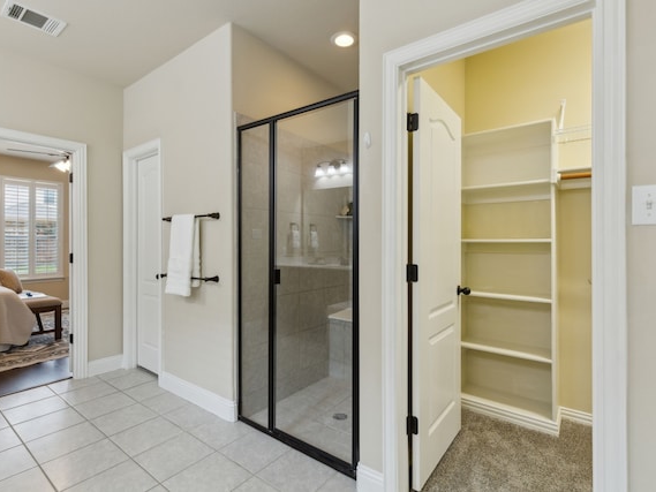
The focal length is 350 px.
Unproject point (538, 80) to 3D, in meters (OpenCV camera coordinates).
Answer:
(1.52, -1.20, 2.56)

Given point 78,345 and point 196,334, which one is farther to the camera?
point 78,345

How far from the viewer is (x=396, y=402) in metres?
1.67

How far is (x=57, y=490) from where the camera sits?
1824 mm

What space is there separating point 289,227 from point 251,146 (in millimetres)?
665

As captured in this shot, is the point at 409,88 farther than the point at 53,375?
No

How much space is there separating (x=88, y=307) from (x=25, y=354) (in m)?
1.45

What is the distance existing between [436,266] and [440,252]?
0.11 metres

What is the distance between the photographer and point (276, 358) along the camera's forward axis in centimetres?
240

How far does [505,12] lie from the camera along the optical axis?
1.37 metres

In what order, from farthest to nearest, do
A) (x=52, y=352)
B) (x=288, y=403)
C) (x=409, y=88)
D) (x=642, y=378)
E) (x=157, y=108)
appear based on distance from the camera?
(x=52, y=352), (x=157, y=108), (x=288, y=403), (x=409, y=88), (x=642, y=378)

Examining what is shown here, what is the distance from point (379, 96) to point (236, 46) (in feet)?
4.70

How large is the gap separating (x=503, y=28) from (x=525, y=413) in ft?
7.82

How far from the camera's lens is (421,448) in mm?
1798

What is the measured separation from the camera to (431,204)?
1895 mm

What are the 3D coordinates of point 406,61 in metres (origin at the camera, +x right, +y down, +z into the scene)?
(0.36, -0.84, 1.62)

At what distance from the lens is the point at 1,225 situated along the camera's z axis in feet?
19.7

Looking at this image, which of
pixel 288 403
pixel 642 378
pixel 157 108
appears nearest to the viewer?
pixel 642 378

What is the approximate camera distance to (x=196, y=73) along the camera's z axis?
9.15 feet

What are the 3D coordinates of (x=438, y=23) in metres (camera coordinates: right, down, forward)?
(0.48, -0.96, 1.54)

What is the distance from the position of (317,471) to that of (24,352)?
3989mm

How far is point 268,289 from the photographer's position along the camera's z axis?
2432 millimetres
